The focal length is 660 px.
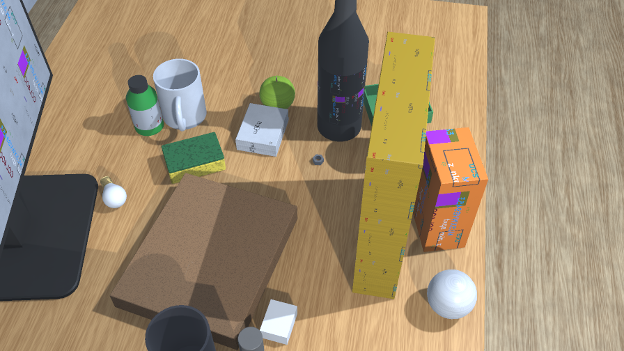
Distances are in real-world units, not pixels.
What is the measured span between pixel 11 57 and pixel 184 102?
0.268 m

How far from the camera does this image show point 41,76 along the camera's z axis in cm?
104.0

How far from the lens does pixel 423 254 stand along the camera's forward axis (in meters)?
0.978

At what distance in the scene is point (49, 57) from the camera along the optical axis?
1243 millimetres

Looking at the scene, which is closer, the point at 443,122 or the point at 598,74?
the point at 443,122

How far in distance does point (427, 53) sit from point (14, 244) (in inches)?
25.43

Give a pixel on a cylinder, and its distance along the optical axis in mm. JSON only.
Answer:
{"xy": [251, 340], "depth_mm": 845}

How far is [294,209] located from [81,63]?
0.542m

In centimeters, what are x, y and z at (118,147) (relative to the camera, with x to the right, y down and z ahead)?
(-32.4, -4.6, 110.4)

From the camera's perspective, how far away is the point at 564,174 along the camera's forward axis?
2181mm

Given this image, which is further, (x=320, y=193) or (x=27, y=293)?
(x=320, y=193)

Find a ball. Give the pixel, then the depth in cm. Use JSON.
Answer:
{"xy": [452, 294], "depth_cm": 86.7}

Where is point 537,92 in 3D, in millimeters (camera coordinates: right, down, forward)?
(823, -304, 2419)

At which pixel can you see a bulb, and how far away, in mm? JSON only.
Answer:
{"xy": [113, 193], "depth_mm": 1002}

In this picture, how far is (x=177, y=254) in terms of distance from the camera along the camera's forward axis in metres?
0.935

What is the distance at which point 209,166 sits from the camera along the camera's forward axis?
1055mm

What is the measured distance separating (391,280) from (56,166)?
57.8 centimetres

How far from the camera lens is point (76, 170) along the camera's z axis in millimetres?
1073

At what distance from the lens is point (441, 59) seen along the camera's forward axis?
124.3cm

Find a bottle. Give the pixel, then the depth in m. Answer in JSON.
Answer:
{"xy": [143, 106], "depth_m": 1.067}

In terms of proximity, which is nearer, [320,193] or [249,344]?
[249,344]
